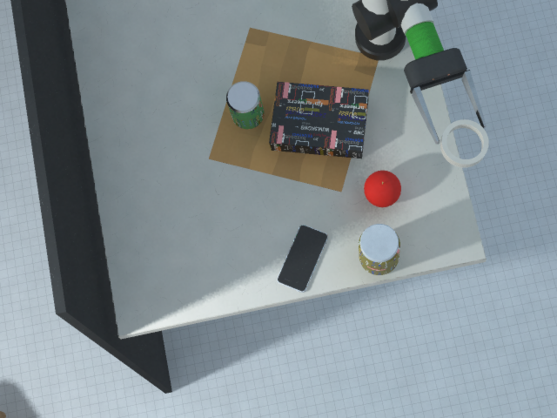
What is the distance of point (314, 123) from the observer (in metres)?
2.539

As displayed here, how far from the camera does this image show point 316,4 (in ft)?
8.780

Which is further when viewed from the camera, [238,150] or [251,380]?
[251,380]

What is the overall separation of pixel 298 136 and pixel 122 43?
490 mm

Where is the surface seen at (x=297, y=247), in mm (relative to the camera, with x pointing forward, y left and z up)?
(2510, -41, -84)

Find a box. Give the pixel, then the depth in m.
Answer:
(318, 119), 2.540 m

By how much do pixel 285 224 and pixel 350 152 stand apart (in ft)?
0.695

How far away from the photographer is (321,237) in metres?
2.512

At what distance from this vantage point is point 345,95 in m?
2.551

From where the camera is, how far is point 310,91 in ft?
8.399

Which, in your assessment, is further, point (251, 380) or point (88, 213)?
point (251, 380)

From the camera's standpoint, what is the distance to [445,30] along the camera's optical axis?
3.525 metres

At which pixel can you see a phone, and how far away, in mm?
(302,259), 2502 mm

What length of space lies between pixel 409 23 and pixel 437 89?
22.2cm

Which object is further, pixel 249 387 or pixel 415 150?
pixel 249 387

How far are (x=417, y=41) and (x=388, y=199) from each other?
339 mm

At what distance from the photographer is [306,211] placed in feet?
8.333

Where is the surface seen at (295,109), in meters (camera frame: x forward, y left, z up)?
(2.551, -0.037, 0.220)

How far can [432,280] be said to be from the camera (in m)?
3.313
